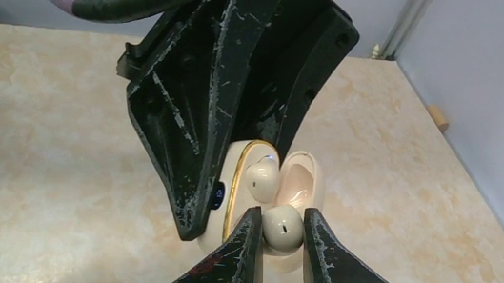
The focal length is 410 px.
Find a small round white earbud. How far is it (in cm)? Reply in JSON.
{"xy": [281, 216], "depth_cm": 14.3}
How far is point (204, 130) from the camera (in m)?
0.18
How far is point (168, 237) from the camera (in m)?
0.45
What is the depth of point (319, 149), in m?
0.61
